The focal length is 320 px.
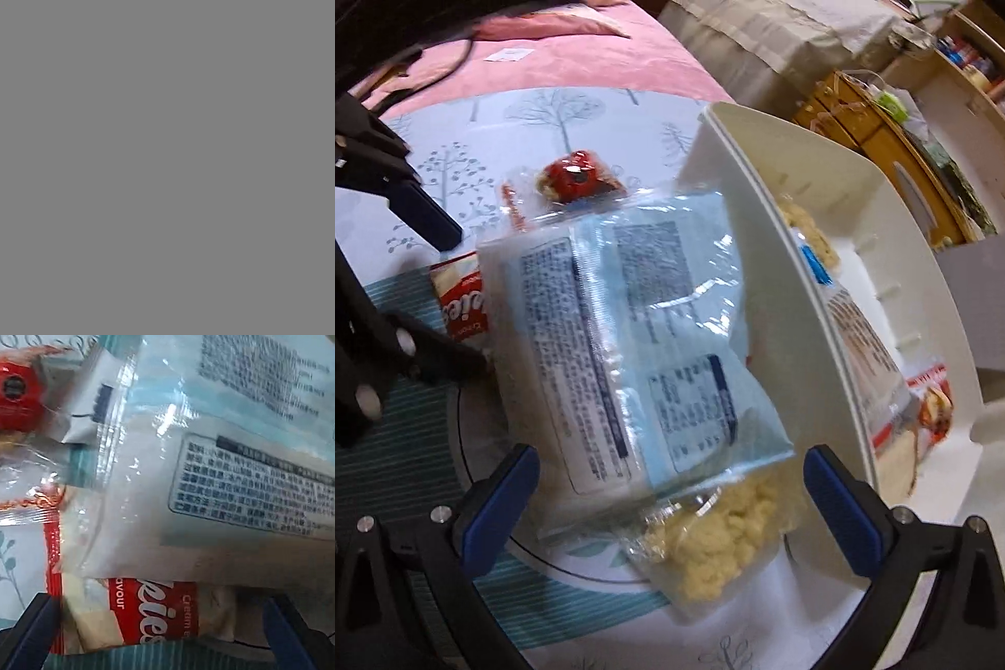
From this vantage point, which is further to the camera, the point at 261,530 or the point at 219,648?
the point at 219,648

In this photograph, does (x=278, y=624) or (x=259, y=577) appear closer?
(x=278, y=624)

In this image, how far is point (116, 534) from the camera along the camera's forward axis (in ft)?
0.329

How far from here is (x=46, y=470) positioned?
132 mm

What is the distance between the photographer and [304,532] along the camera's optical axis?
0.113 meters

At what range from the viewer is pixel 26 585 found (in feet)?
0.396

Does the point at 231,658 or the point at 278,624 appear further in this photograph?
the point at 231,658

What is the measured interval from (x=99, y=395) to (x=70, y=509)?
47mm

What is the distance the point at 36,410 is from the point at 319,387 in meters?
0.110

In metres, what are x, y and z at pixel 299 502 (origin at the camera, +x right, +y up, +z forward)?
(0.049, 0.000, 0.112)

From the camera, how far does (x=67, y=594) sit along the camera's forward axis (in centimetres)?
11.5

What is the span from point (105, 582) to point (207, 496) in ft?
0.161

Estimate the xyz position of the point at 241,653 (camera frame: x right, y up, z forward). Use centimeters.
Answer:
(3.6, -7.1, 13.7)

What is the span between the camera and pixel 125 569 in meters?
0.104

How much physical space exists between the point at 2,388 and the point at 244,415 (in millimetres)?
88

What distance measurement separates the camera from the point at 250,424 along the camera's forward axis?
0.332 feet

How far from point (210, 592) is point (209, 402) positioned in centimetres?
7.2

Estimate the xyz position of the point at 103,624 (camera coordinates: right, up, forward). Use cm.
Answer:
(-2.4, -4.6, 11.3)

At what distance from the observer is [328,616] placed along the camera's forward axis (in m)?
0.152

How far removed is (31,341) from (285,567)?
16.4 cm

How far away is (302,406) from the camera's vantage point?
0.109m
